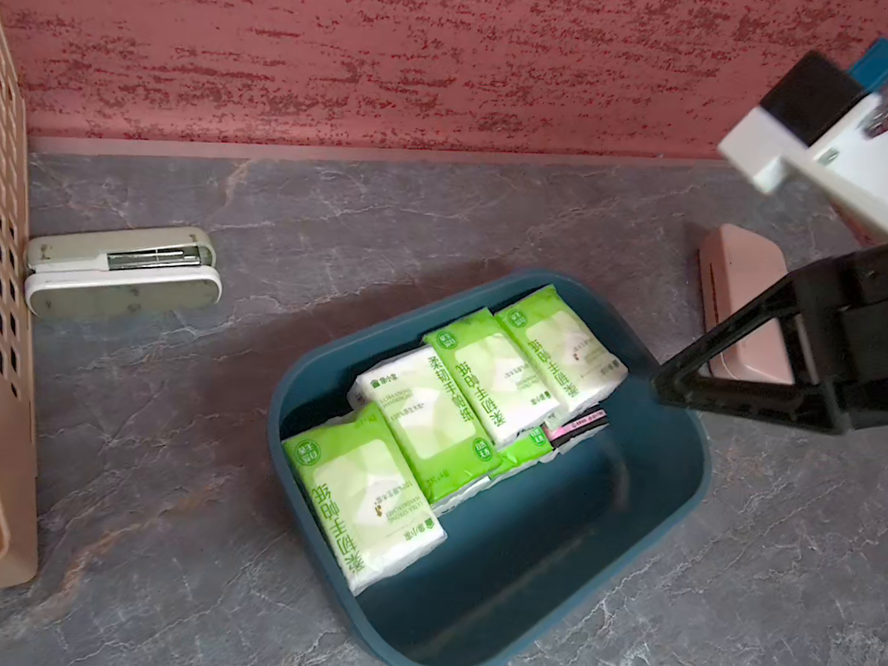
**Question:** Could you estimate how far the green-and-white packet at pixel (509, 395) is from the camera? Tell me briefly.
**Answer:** Somewhere near 0.300 m.

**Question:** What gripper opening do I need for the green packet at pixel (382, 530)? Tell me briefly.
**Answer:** Looks like 0.050 m.

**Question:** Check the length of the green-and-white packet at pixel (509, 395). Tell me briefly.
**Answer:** It comes to about 0.073 m.

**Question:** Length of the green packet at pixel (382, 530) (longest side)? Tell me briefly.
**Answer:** It measures roughly 0.073 m.

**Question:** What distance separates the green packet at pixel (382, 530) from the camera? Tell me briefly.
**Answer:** 0.243 m or so.

